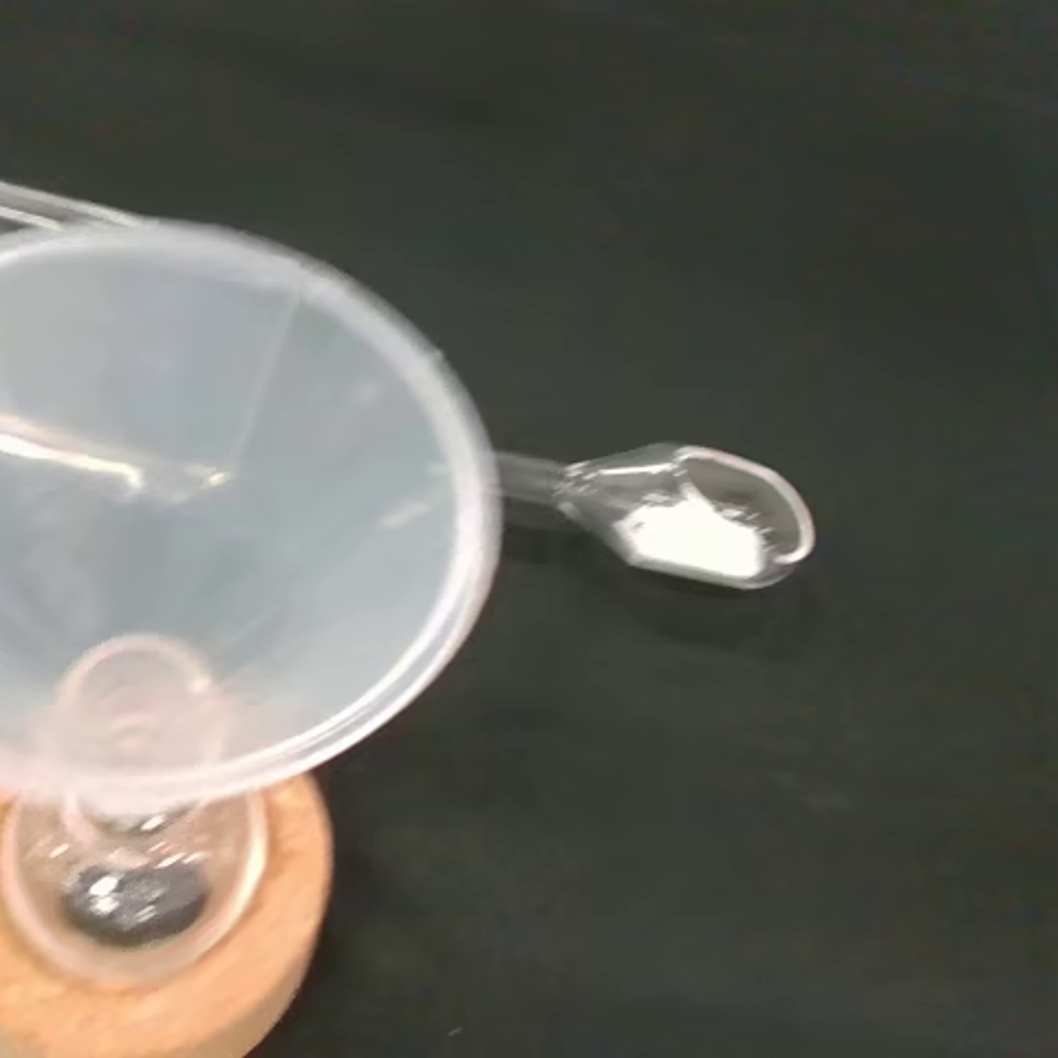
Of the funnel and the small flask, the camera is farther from the small flask.
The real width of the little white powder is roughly 19 millimeters.
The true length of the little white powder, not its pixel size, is 41 millimeters.
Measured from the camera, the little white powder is 383 millimeters away.
